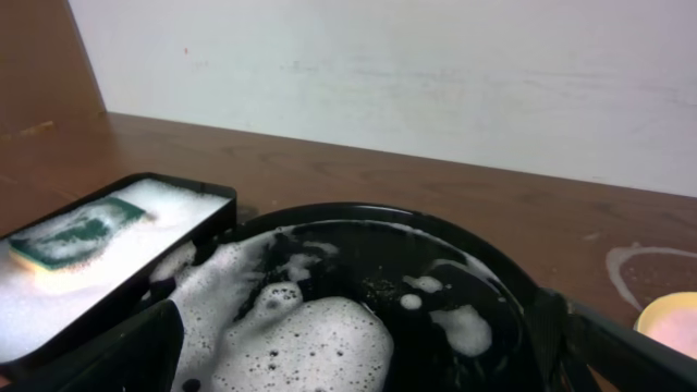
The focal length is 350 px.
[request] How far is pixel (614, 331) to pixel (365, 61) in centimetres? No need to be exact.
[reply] 58
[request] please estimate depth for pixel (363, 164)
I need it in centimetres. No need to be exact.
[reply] 61
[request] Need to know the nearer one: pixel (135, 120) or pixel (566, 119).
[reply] pixel (566, 119)
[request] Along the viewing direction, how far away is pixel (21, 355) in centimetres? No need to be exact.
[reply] 25
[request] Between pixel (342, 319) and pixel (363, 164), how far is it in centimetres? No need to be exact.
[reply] 34
